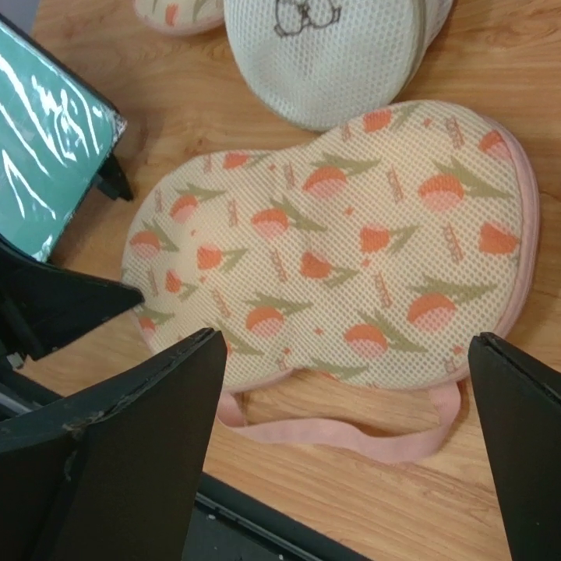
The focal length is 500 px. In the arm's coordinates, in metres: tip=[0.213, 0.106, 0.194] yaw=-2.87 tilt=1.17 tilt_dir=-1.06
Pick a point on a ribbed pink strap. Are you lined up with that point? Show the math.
Ribbed pink strap: pixel (412, 446)
Going straight down, the gripper lands at: (496, 365)
Gap right in the image ~ -0.058 m
Gap up in the image ~ -0.049 m
Image right, in the arm's axes = (cos(yaw), sin(yaw)) = (cos(-2.87), sin(-2.87)) = (-0.963, -0.268)
Image up, in the arm's axes = (-sin(yaw), cos(yaw)) = (0.268, -0.963)
Move = gap right * image right + gap up * image up = -0.058 * (-0.963, -0.268) + (-0.049) * (0.268, -0.963) = (0.043, 0.063) m
New position = tip + move = (0.213, 0.106) + (0.043, 0.063) = (0.256, 0.169) m
Distance to move = sqrt(0.043**2 + 0.063**2) = 0.076 m
Lined up (within 0.02 m)? 0.076 >= 0.02, so no
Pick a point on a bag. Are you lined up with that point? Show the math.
Bag: pixel (340, 248)
Going straight down, the gripper lands at: (496, 365)
Gap right in the image ~ -0.078 m
Gap up in the image ~ 0.073 m
Image right, in the arm's axes = (cos(yaw), sin(yaw)) = (cos(-2.87), sin(-2.87)) = (-0.963, -0.268)
Image up, in the arm's axes = (-sin(yaw), cos(yaw)) = (0.268, -0.963)
Move = gap right * image right + gap up * image up = -0.078 * (-0.963, -0.268) + 0.073 * (0.268, -0.963) = (0.095, -0.049) m
New position = tip + move = (0.213, 0.106) + (0.095, -0.049) = (0.308, 0.057) m
Distance to move = sqrt(0.095**2 + (-0.049)**2) = 0.107 m
Lined up (within 0.02 m)? 0.107 >= 0.02, so no
